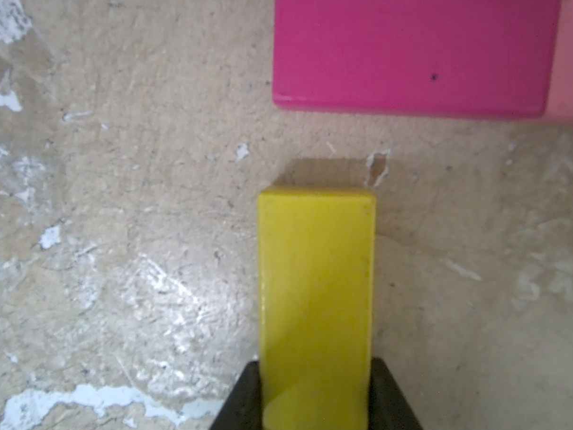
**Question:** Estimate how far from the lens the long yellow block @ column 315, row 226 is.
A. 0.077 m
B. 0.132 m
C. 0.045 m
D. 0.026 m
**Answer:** A. 0.077 m

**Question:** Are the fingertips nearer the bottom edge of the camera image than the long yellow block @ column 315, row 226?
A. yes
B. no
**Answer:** A. yes

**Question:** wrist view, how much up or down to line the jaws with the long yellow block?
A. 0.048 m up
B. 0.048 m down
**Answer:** A. 0.048 m up

